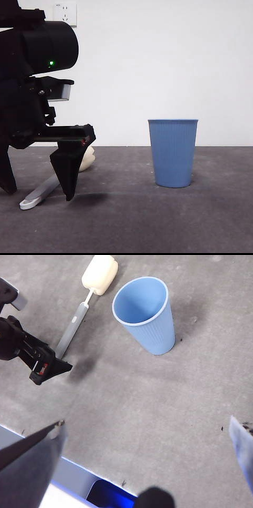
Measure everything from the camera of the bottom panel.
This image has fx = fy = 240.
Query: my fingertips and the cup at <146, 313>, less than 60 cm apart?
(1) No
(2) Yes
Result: 2
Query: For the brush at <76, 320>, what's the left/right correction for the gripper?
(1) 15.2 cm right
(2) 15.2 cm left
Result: 2
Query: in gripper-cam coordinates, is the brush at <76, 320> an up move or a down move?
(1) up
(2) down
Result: 1
